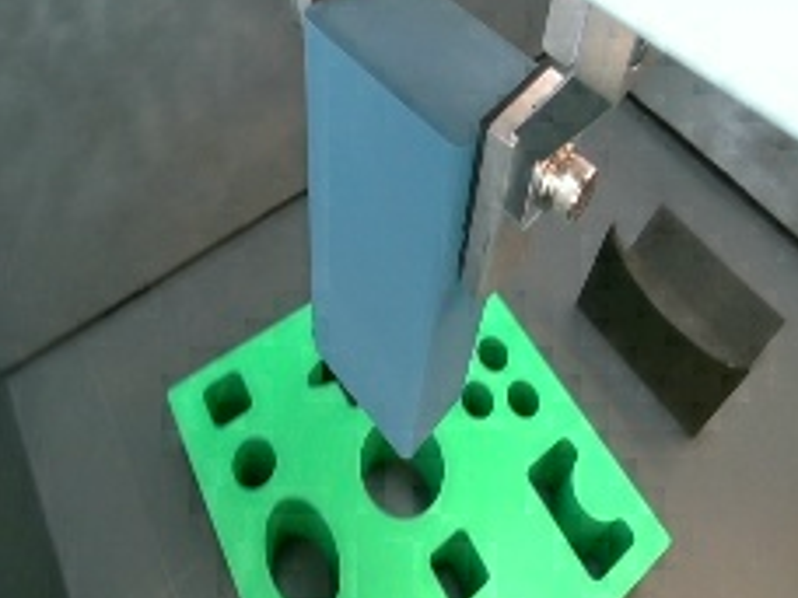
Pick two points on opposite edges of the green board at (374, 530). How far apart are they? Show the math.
Real size: about 23.6 cm
Opposite edges: (234, 582), (602, 447)
Apparent size = sqrt((602 - 234)^2 + (582 - 447)^2) = 392 px
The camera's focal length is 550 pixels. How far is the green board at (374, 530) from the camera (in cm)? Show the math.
Distance from the camera = focal length * real size / apparent size = 550 * 23.6 / 392 = 33.1 cm
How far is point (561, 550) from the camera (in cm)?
32.3
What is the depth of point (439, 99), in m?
0.117
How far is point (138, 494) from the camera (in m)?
0.373
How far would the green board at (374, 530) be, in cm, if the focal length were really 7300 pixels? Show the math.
Distance from the camera = focal length * real size / apparent size = 7300 * 23.6 / 392 = 439.5 cm
